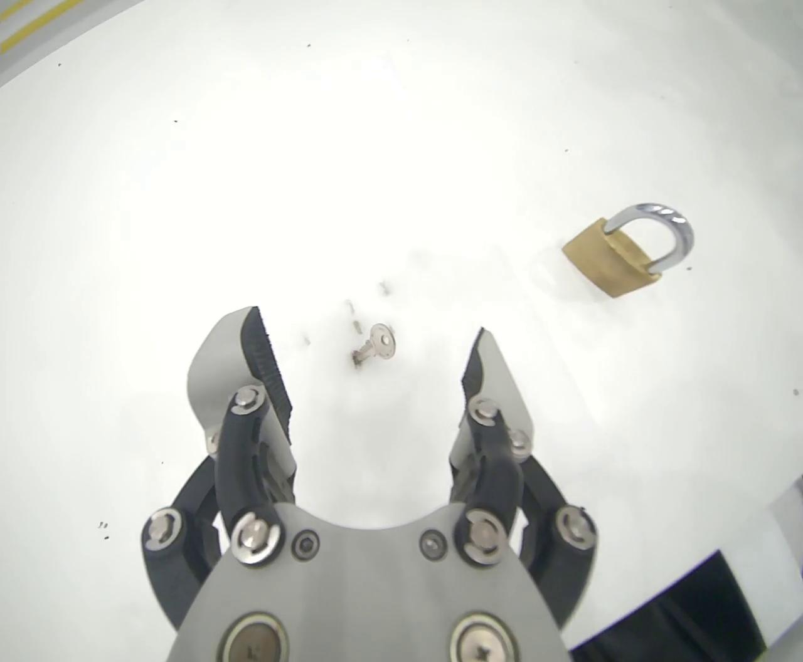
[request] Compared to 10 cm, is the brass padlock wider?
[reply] Nope
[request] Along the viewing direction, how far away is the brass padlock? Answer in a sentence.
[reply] It's roughly 16.3 cm from the lens.
